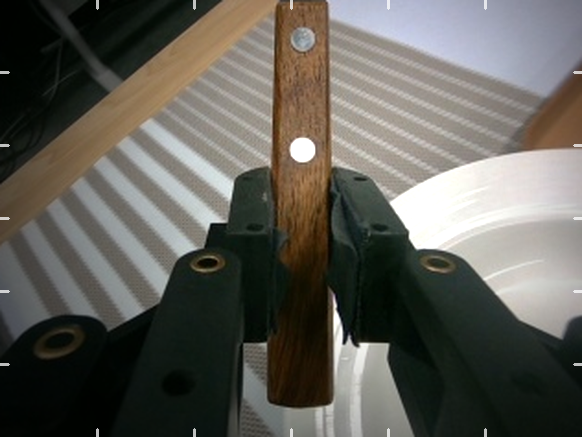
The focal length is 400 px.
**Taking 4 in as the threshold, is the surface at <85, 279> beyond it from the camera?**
Yes

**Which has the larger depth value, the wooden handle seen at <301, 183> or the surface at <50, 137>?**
The surface at <50, 137> is further away.

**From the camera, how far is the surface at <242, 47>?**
About 12.9 in.

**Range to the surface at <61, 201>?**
It's about 11.1 in away.

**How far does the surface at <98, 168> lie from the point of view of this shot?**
11.5 in.

